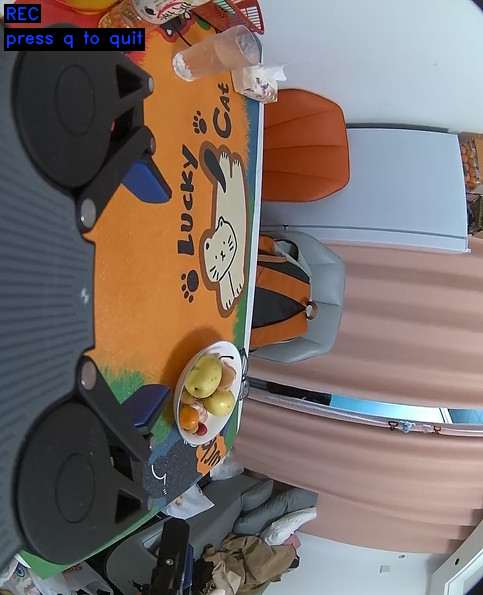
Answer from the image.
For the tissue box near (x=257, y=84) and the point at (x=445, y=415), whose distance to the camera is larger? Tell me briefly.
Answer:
The point at (x=445, y=415) is deeper.
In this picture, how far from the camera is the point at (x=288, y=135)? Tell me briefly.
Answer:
Around 38.7 inches.
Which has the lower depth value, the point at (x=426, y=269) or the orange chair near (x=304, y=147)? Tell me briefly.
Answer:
I'd say the orange chair near (x=304, y=147).
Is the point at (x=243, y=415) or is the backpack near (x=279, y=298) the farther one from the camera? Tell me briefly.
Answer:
Probably the point at (x=243, y=415).
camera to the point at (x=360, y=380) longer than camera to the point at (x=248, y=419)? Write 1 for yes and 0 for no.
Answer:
0
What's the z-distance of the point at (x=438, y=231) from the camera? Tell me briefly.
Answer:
The point at (x=438, y=231) sits about 35.0 inches away.
